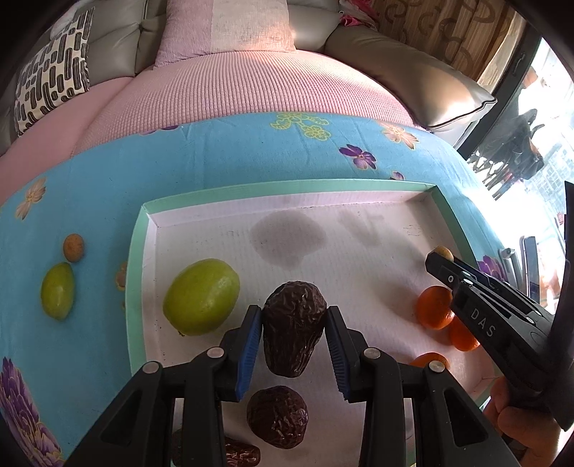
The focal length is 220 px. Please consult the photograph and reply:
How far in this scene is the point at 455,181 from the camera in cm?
27.1

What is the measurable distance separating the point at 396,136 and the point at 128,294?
1.298 ft

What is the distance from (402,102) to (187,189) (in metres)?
0.532

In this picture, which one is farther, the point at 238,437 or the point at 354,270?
the point at 354,270

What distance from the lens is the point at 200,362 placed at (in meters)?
0.069

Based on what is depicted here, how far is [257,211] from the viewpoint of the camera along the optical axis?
7.09 inches

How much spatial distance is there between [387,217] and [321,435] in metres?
0.201

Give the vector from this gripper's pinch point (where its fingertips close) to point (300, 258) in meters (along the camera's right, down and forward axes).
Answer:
(0.007, -0.031, 0.039)

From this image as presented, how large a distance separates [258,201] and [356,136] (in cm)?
19.2

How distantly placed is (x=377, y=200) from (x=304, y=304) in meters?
0.151

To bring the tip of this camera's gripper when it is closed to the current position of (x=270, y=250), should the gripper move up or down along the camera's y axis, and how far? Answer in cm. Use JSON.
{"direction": "up", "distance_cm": 3.7}

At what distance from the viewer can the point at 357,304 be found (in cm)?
16.0

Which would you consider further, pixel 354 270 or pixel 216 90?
pixel 216 90

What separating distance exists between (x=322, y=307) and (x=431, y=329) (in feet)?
0.409

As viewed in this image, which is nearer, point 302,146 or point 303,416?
point 303,416

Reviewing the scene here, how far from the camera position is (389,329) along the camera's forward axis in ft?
0.507

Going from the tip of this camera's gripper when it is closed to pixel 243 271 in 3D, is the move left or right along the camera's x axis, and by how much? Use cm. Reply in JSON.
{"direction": "left", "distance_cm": 3.4}

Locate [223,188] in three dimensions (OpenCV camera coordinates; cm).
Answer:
(-5.0, -4.8, 15.2)

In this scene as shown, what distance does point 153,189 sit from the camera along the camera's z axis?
0.179 m

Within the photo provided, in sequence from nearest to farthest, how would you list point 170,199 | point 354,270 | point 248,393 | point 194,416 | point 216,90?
point 194,416, point 248,393, point 170,199, point 354,270, point 216,90

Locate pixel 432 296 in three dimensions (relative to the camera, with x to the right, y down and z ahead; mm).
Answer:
(112, 34, 146)

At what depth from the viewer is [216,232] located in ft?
0.547

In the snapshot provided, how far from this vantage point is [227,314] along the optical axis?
12.3 cm

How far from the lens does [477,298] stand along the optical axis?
0.270ft

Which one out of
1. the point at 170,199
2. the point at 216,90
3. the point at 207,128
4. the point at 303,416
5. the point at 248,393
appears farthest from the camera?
the point at 216,90

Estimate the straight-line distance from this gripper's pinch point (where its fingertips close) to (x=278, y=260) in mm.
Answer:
47

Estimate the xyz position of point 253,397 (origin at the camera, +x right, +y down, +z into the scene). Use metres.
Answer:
(-0.021, 0.081, 0.104)
